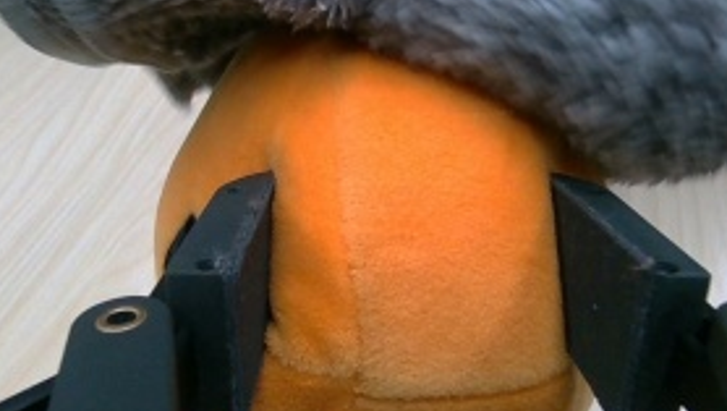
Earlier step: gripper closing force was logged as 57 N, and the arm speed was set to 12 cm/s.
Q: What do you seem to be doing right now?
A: Gripping a soft plush item.
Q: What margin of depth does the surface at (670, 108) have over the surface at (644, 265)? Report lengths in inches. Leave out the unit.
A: 1.3
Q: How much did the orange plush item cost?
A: Can't tell from the photo.
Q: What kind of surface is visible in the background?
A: A pale, wood-grain surface.
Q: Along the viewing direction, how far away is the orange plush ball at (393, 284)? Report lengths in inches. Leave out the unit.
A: 3.2
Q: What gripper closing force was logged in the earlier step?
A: 57 N
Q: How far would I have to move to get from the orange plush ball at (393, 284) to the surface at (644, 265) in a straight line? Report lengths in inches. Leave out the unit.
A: 1.3
